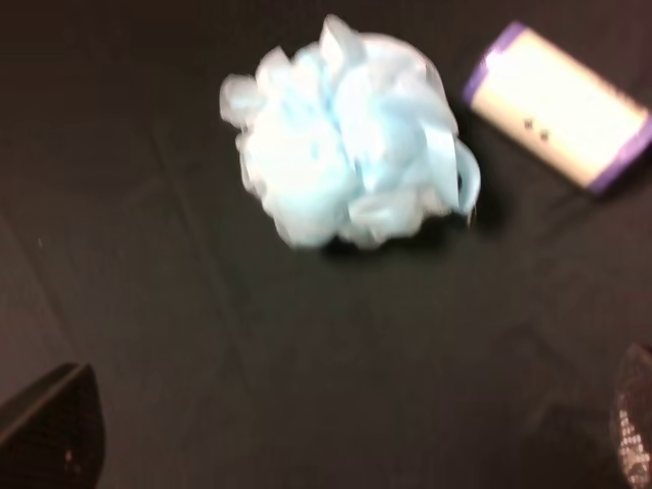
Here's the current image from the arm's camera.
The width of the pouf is 13.8 cm.
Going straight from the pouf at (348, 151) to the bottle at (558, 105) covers 14.5 cm.
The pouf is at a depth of 36.4 cm.
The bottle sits 40.1 cm from the camera.
